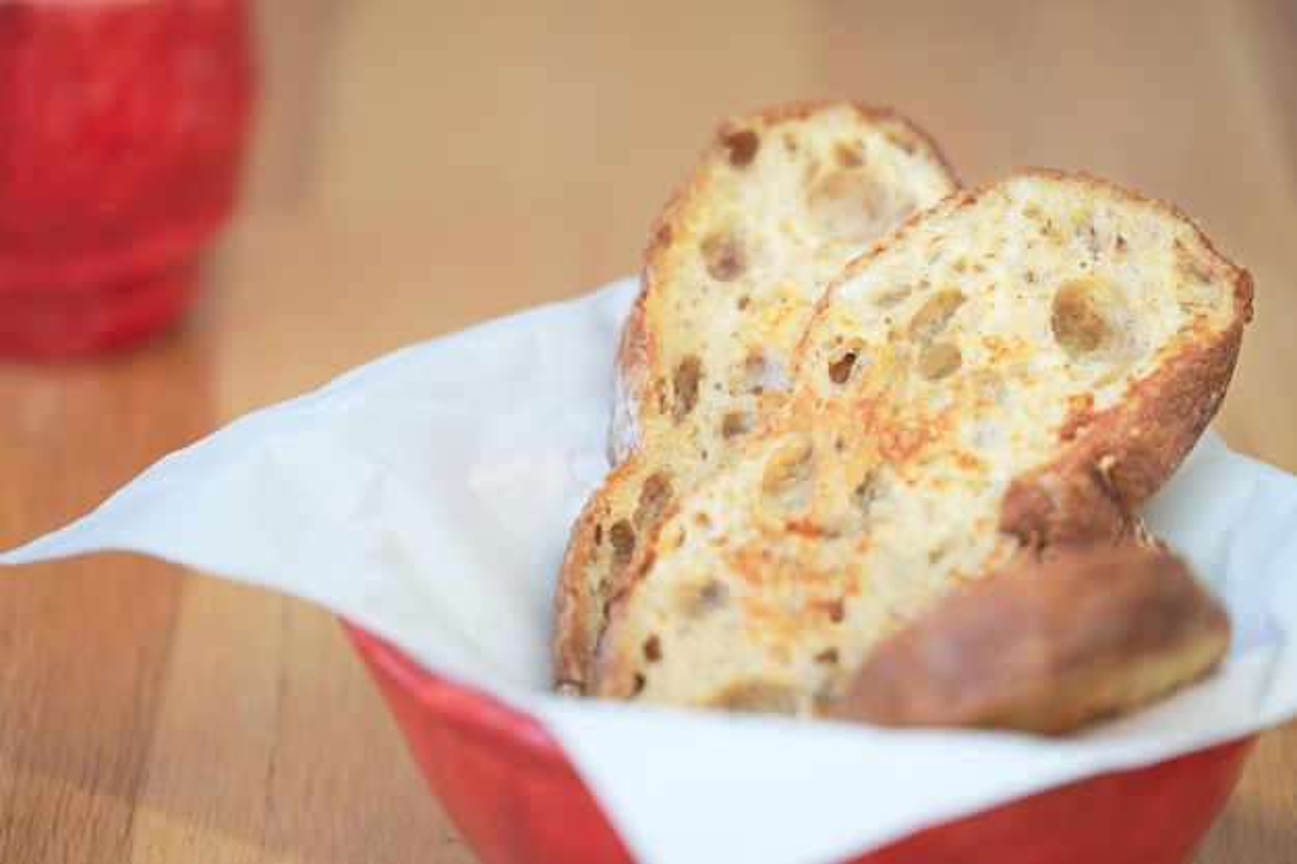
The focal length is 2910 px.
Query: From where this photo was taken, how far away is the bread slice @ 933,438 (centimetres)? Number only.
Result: 47.7
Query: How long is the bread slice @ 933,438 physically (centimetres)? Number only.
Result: 12.5
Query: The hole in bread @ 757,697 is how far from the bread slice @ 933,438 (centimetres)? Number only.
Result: 5.5
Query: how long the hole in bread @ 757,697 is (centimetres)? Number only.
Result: 1.3
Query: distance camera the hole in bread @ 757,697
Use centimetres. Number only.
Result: 45.5
